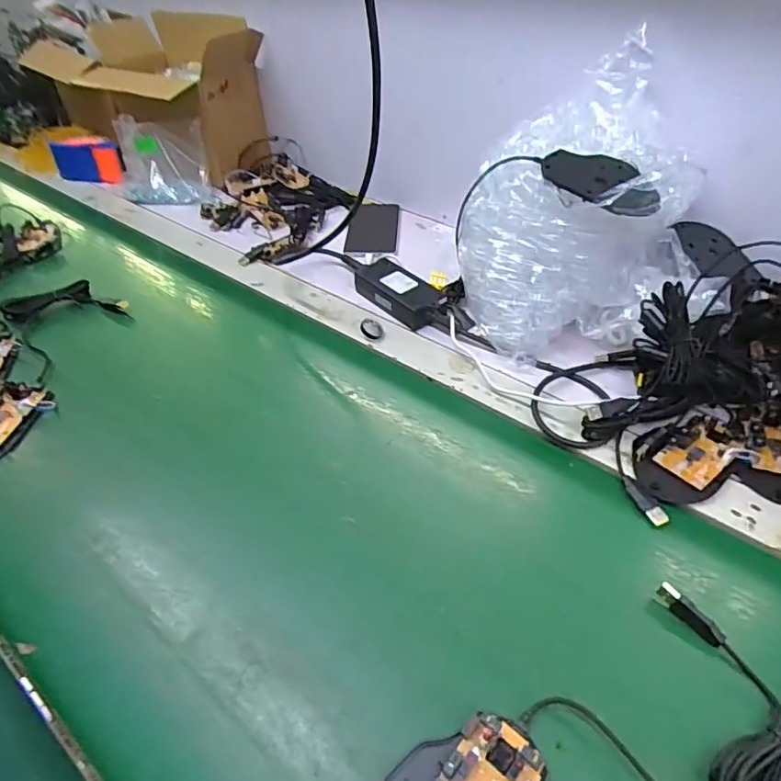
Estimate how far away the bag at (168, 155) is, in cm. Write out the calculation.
Edges: (121, 158), (206, 159)
Actual size ~ 13.4 cm
Size in pixels = sqrt((206 - 121)**2 + (159 - 158)**2) = 85 px
Focal length ~ 550 px
Depth = focal length * actual size / size in pixels = 550 * 13.4 / 85 = 86.7 cm
